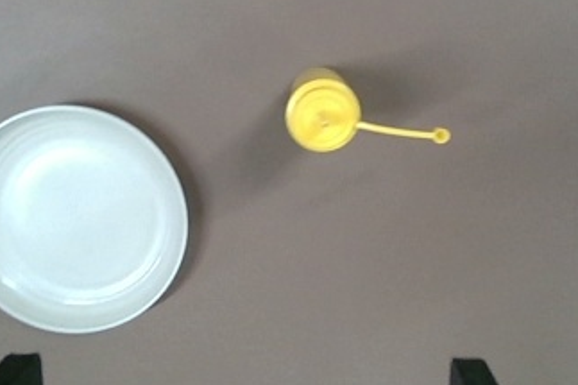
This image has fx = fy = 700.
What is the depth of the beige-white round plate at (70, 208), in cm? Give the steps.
Real span ≈ 19.6 cm
Edge pixels: (69, 106), (69, 332)
Span in the image = 332 - 106 = 226 px
Depth = focal length * real span / span in the image = 700 * 19.6 / 226 = 60.7 cm
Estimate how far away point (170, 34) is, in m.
0.581
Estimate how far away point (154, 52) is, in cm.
58.3
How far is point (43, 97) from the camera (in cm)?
58.9
